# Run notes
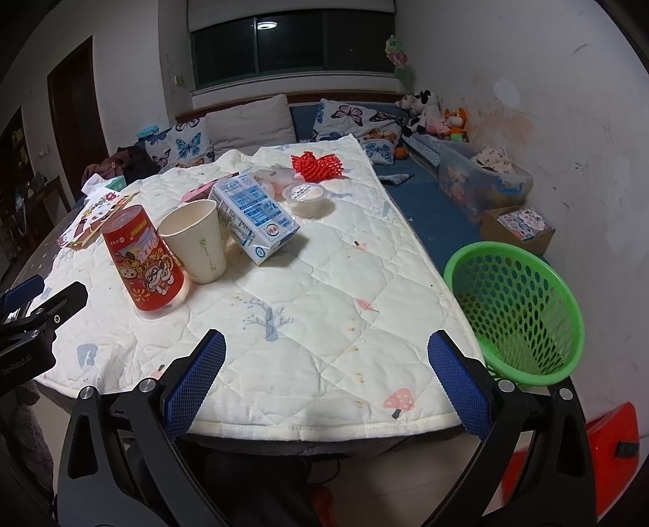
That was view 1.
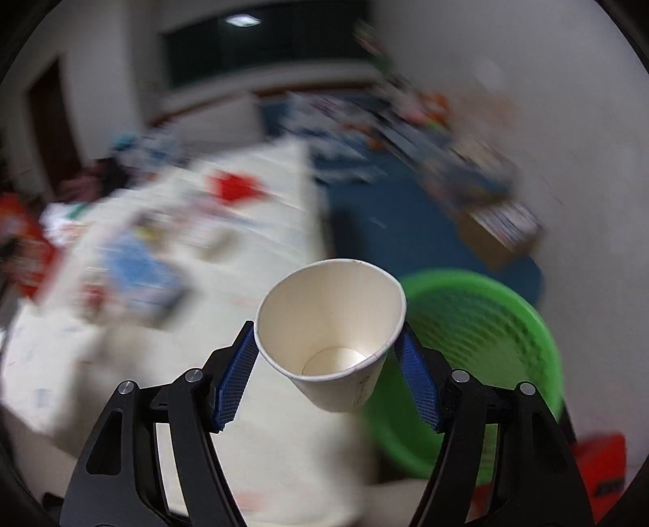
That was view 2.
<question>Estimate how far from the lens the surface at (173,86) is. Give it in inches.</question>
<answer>65.8</answer>
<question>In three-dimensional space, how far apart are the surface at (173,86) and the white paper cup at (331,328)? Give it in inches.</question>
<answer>110.6</answer>
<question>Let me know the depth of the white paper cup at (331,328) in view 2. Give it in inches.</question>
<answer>5.8</answer>
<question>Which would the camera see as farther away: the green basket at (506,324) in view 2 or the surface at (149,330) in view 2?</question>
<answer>green basket at (506,324) in view 2</answer>
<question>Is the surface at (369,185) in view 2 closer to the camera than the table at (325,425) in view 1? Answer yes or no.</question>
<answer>No.</answer>
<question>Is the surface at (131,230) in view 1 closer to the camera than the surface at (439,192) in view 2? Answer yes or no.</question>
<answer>Yes.</answer>
